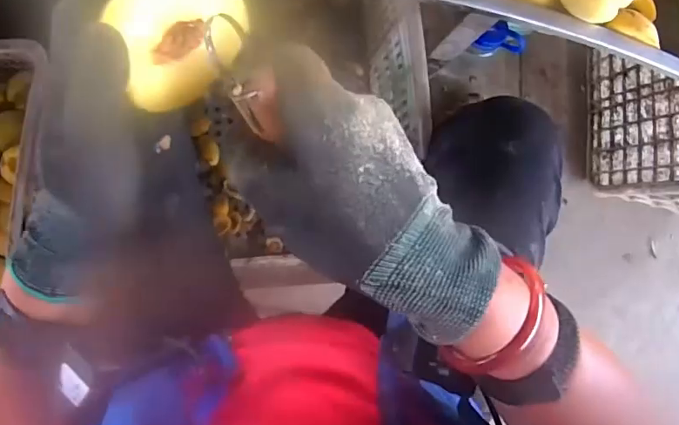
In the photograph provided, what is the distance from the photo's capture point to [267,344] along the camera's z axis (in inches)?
16.88

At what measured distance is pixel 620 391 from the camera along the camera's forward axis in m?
0.972

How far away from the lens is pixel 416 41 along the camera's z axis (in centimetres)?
66.5

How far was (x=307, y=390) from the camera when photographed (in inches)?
14.20

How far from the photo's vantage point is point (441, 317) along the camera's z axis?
0.762 feet

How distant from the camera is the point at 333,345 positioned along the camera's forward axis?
438 millimetres

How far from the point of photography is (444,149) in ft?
1.706

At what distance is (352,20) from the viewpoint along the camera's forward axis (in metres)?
0.924
